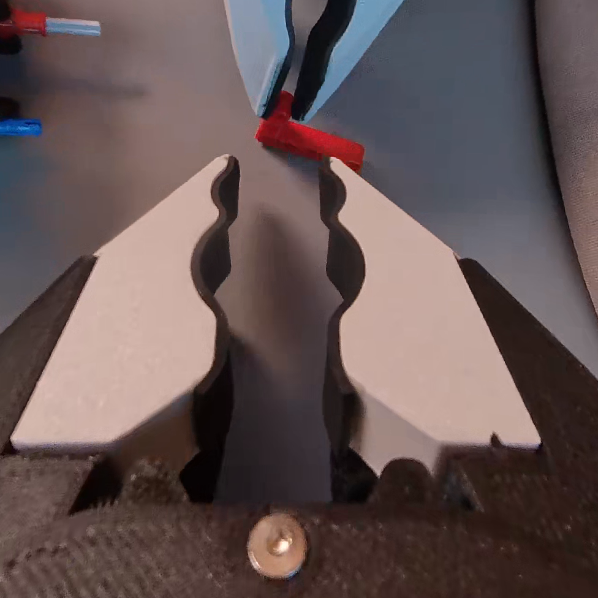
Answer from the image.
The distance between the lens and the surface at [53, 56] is 14.7 cm.
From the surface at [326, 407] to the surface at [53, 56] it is 14.2 cm.
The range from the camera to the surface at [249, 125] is 16.6 cm.
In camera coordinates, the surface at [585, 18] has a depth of 18.8 cm.
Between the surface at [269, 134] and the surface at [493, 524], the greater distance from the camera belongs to the surface at [269, 134].
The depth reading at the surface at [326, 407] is 15.8 cm.
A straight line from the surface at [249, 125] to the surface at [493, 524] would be 14.1 cm long.
